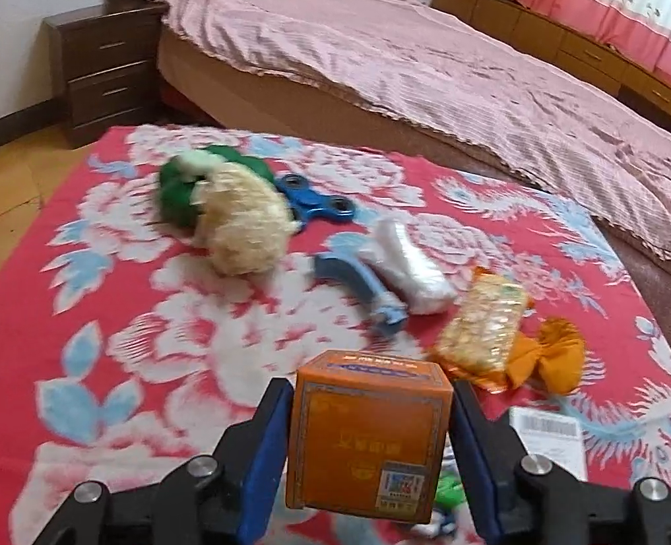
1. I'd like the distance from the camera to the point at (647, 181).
0.678 m
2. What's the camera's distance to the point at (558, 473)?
0.067 m
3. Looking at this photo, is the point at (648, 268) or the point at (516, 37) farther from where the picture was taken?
the point at (516, 37)
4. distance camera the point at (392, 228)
0.271 m
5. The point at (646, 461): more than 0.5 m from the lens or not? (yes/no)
no
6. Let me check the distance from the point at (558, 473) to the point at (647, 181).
0.912 m
